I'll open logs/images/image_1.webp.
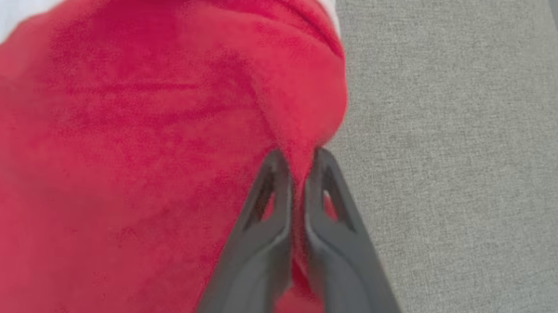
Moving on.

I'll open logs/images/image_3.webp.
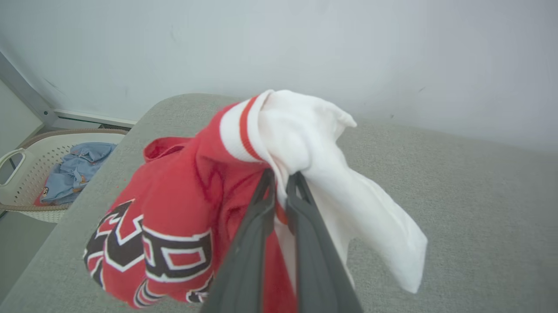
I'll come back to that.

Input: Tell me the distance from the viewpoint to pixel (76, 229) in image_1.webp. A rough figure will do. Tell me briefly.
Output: Roughly 156mm from the viewpoint.
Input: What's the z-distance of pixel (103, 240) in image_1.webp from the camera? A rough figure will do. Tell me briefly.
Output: 157mm.
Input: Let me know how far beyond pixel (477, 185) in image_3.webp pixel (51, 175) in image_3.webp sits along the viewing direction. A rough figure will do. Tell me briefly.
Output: Something like 231mm.
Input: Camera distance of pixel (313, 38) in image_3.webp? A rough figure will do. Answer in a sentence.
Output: I'd estimate 423mm.
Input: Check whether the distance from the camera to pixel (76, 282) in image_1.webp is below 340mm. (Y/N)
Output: Y
